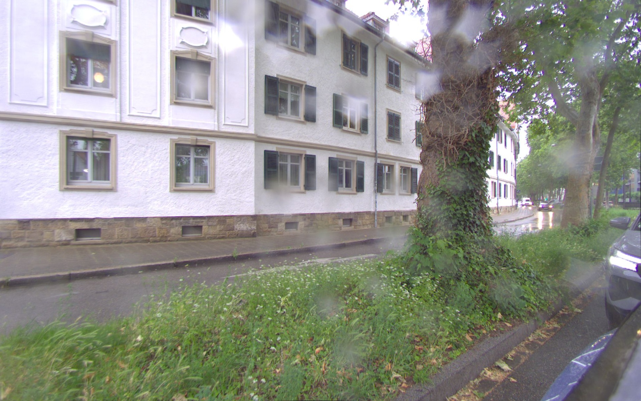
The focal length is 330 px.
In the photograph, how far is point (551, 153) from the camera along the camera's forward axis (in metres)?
45.4

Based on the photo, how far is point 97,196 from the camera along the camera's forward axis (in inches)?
423

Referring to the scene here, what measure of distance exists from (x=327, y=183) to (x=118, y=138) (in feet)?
27.6

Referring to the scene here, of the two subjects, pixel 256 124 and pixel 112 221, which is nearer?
pixel 112 221

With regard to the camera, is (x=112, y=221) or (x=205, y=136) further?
(x=205, y=136)

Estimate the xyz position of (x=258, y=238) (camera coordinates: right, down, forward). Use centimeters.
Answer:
(-215, 149, 1235)

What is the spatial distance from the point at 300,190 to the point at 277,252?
4647 millimetres

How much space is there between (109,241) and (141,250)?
6.54ft

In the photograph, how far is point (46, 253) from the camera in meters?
9.20

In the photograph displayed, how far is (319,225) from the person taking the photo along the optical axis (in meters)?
15.0

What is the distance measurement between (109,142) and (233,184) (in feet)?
13.9

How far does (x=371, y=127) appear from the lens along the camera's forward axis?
17.6 meters

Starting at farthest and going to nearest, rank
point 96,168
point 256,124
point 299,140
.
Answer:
point 299,140 > point 256,124 > point 96,168

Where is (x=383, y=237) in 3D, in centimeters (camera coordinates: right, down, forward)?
(271, 157, 1345)

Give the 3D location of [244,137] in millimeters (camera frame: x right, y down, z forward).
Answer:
(-2729, -2172, 12609)

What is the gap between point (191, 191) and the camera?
1190 centimetres

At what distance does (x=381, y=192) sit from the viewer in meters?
18.1

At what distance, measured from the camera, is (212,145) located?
1217cm

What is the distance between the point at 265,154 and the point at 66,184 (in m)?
6.65

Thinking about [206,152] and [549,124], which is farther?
[549,124]

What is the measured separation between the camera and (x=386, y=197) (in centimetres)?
1848

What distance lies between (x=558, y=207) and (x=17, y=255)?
76.9m

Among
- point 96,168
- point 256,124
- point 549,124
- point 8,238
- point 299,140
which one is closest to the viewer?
point 8,238
